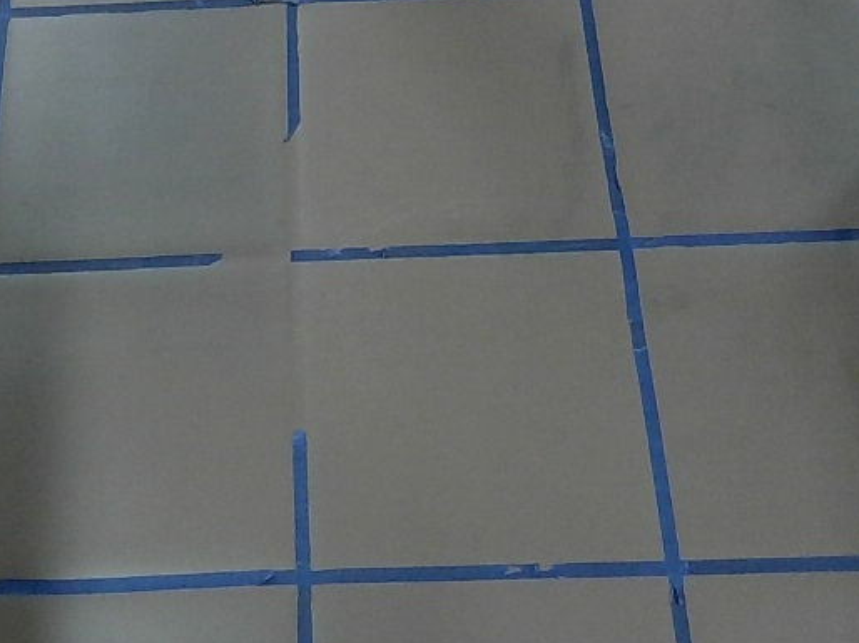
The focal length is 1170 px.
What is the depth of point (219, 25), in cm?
98.1
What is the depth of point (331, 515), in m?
0.802
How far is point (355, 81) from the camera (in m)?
0.944
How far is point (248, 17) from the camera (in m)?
0.981
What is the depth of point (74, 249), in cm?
90.0
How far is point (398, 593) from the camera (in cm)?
77.8
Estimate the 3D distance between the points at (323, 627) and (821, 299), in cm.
42.9
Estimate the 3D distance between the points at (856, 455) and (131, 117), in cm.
59.0
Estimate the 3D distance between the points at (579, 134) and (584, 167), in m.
0.028
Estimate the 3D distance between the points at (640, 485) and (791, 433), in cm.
11.1
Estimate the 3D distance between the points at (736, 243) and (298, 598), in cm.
41.5
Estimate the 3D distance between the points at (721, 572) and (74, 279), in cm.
49.9
